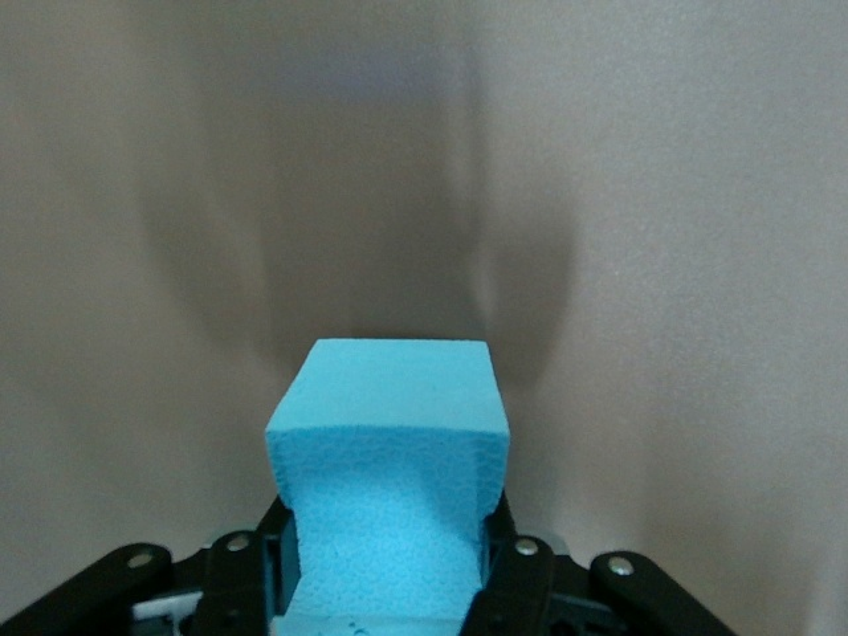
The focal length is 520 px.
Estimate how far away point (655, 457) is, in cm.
17.8
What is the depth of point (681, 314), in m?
0.161
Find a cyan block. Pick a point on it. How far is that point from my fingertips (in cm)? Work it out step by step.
Where the fingertips would meet: at (395, 517), depth ≈ 16.4 cm
Cyan block: at (387, 433), depth ≈ 12.1 cm
Forward = object depth − fingertip depth = 12.1 − 16.4 = -4.3 cm
Right of the fingertips ≈ 0.1 cm
Down from the fingertips ≈ -3.6 cm
Total distance = √(forward² + right² + down²) = √((-4.3)² + 0.1² + (-3.6)²) = 5.6 cm
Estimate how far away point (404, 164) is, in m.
0.160
